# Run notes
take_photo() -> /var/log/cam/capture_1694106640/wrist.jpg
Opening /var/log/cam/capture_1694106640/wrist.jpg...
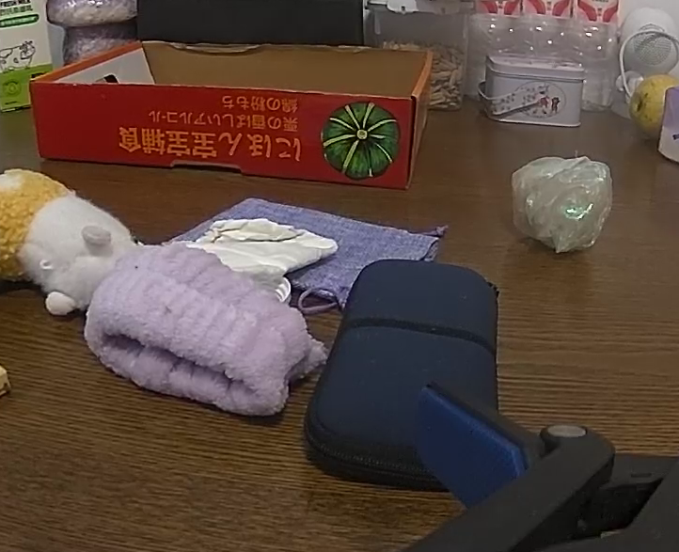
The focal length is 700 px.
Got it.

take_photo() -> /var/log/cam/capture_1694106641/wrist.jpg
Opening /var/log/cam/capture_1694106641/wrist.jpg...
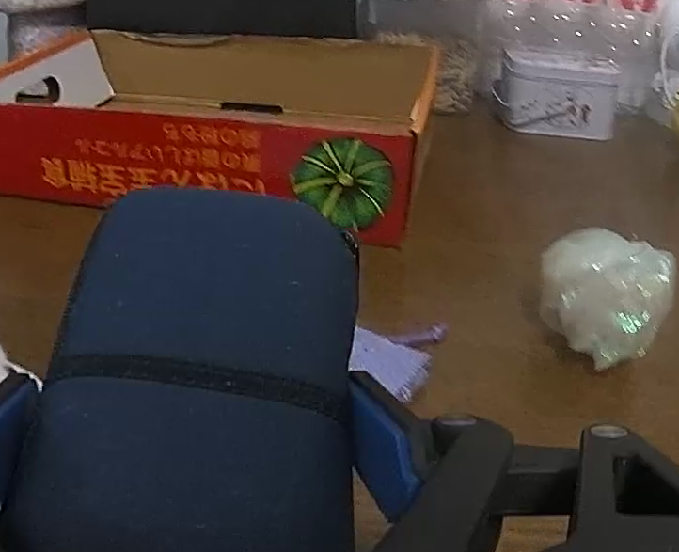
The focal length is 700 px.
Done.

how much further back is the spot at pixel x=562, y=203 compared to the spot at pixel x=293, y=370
13.3 inches.
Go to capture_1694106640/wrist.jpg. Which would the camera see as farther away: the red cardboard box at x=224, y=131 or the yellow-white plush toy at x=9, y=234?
The red cardboard box.
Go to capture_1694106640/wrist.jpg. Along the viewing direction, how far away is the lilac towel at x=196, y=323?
10.6 inches.
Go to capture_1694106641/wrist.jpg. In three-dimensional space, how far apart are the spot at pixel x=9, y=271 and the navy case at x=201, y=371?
11.2 inches.
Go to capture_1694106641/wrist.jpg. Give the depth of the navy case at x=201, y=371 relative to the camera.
4.9 inches.
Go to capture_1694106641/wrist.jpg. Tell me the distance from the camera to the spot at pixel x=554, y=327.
13.0 inches.
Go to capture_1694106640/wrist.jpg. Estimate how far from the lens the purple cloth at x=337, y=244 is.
16.4 inches.
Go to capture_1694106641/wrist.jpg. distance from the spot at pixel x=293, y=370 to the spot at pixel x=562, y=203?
15.0 inches.
